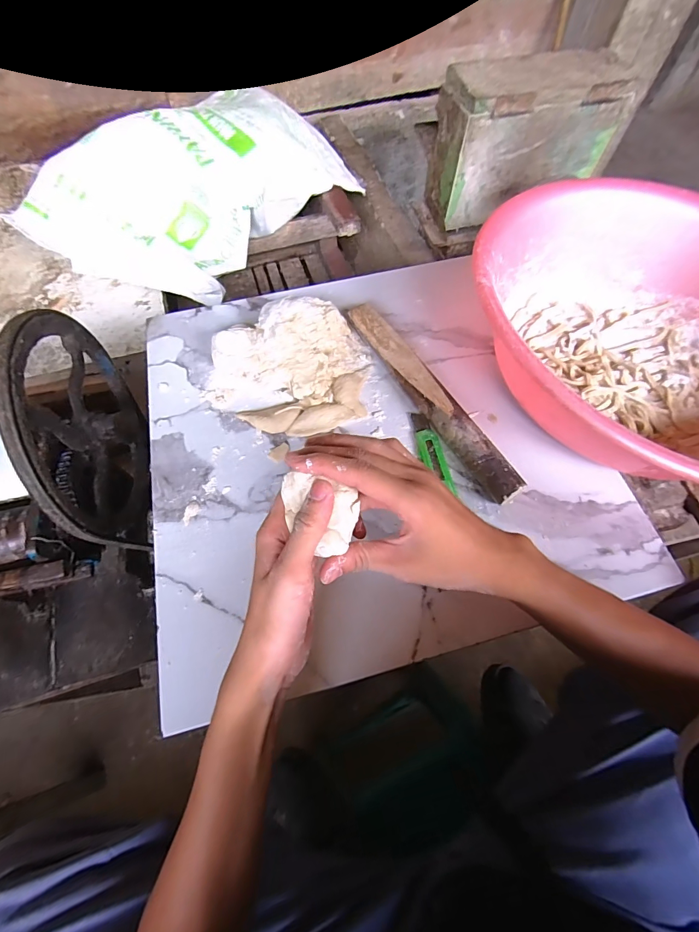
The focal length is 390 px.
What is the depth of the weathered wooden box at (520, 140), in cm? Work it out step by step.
Edge pixels: (437, 108), (634, 108)
True size ~ 41.0 cm
Size in the image = 634 - 437 = 197 px
Distance = focal length * true size / size in the image = 390 * 41.0 / 197 = 81.2 cm
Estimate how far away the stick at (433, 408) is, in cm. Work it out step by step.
Edge pixels: (351, 307), (511, 497)
True size ~ 28.7 cm
Size in the image = sqrt((511 - 351)**2 + (497 - 307)**2) = 248 px
Distance = focal length * true size / size in the image = 390 * 28.7 / 248 = 45.1 cm
